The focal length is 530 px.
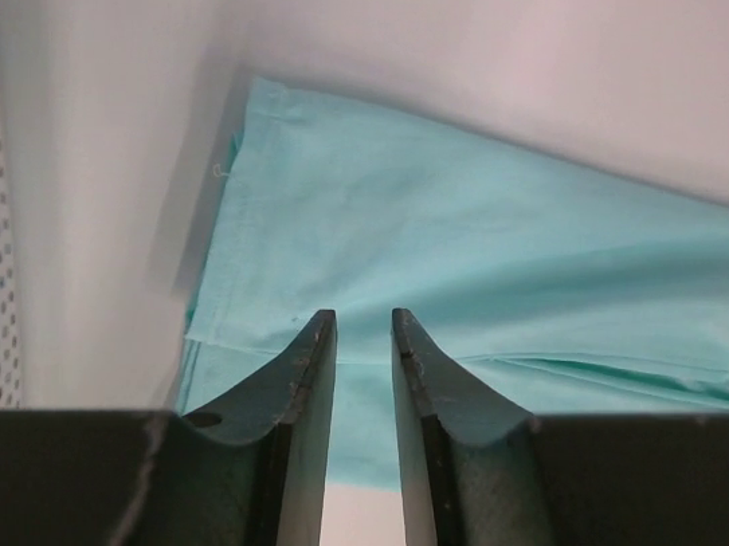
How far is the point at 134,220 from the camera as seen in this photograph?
24.7 cm

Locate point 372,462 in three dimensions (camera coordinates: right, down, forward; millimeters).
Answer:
(4, 111, 307)

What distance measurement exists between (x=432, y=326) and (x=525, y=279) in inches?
2.20

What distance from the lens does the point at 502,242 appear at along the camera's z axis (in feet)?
0.890

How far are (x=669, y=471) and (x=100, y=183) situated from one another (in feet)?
0.848

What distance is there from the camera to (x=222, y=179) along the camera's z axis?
0.246m

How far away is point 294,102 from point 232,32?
0.040 metres

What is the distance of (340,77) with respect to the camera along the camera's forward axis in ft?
0.783

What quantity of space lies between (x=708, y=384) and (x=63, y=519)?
36.1 centimetres

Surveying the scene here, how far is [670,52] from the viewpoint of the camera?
0.839 ft

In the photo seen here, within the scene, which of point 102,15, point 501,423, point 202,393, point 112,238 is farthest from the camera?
point 202,393

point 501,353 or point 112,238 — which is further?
point 501,353

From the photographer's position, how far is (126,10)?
8.62 inches

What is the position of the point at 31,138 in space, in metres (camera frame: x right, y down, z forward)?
(-0.151, -0.061, 0.229)

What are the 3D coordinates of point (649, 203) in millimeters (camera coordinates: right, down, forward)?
(152, -38, 275)

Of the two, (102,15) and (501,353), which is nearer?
(102,15)

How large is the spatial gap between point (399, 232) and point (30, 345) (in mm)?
195

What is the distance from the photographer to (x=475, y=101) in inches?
9.87

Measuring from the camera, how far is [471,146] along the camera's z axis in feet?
0.839

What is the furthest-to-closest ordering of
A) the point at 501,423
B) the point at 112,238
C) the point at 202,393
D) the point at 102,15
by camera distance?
1. the point at 202,393
2. the point at 112,238
3. the point at 102,15
4. the point at 501,423

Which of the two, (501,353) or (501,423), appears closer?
(501,423)

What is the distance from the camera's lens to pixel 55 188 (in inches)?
9.35

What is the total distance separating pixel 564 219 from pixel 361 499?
0.202 metres
